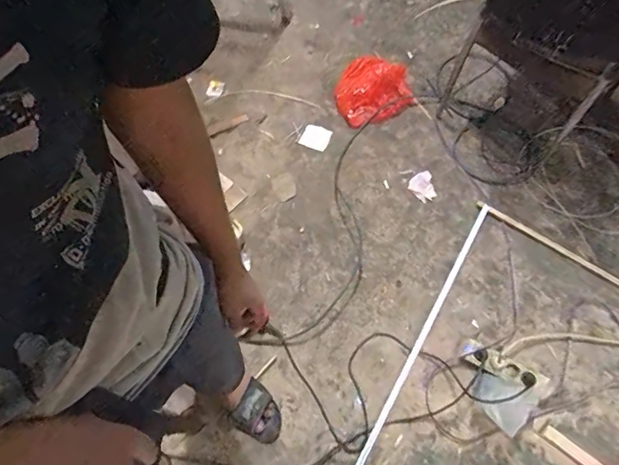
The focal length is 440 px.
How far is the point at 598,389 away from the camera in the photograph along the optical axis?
1.218 m

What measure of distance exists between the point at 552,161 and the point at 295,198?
34.65 inches

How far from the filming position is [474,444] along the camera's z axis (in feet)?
3.833

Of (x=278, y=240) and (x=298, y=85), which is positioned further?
(x=298, y=85)

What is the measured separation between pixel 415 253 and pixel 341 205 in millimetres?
271

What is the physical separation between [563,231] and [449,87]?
1.945 ft

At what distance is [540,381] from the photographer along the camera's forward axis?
3.953 feet

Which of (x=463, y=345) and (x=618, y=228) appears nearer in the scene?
(x=463, y=345)

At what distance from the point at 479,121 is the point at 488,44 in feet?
1.126

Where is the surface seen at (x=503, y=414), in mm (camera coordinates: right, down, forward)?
(442, 413, 1062)

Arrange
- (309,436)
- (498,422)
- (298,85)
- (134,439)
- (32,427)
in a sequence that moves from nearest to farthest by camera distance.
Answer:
(32,427) → (134,439) → (498,422) → (309,436) → (298,85)

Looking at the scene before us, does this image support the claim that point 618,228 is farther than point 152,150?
Yes

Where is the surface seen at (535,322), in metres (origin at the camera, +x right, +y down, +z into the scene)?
(0.640, 0.252, 1.307)

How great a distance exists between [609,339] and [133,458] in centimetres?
131.8

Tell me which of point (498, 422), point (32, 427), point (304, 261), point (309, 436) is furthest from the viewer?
point (304, 261)

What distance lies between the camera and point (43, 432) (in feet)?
1.165

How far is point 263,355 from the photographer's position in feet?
4.089

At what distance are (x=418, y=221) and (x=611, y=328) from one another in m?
0.588

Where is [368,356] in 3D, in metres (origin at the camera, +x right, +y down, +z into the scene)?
(0.160, 0.340, 1.257)

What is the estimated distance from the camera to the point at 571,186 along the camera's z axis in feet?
4.863

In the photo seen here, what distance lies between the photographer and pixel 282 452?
115.9 centimetres

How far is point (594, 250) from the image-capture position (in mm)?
1367

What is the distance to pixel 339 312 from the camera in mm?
1308
